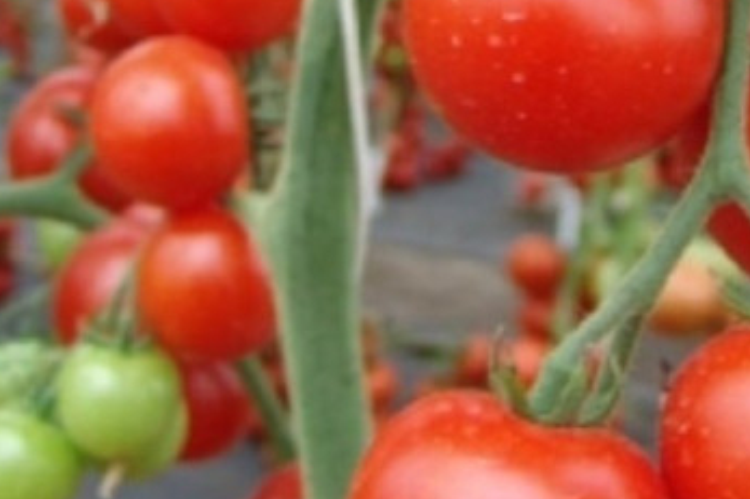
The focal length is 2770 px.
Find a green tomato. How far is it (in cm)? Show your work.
Pixel: (117, 400)
Opposite edges: (57, 392), (180, 409)
Size in pixels = √((180 - 57)² + (409 - 392)²) = 124 px
True size ≈ 2.3 cm
Distance = focal length · true size / size in pixels = 2770 · 2.3 / 124 = 51.4 cm
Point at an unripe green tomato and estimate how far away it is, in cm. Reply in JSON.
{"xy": [16, 467], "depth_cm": 53.4}
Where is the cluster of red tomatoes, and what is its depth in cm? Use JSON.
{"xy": [627, 78], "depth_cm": 33.1}
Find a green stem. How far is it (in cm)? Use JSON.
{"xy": [329, 288], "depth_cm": 42.8}
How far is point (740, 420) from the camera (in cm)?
33.1
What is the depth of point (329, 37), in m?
0.41
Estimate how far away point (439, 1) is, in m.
0.34
